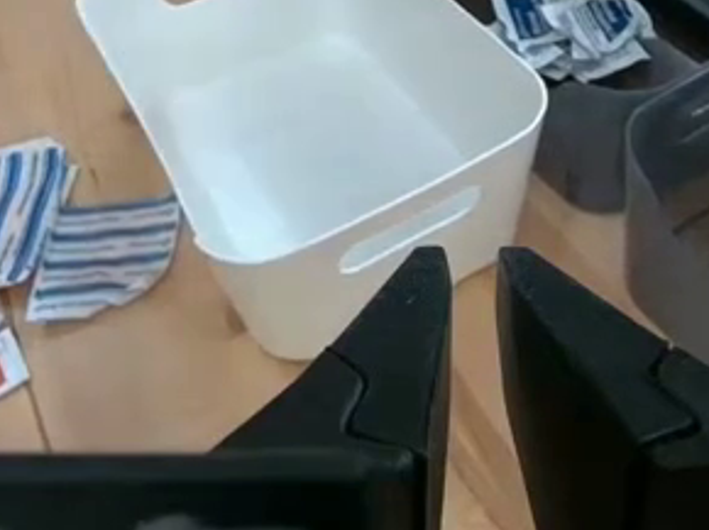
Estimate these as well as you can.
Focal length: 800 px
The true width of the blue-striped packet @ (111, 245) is 59 millimeters.
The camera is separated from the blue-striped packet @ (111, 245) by 356 millimeters.
